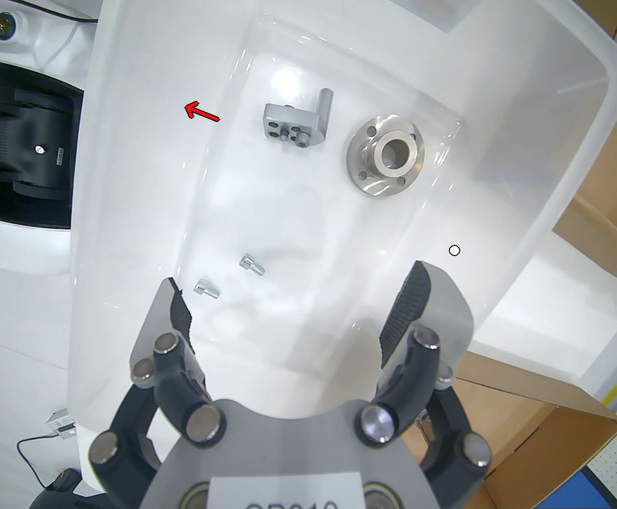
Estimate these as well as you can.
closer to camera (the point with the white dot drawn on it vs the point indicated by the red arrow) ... point indicated by the red arrow
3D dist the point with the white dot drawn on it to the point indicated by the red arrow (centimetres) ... 25.0
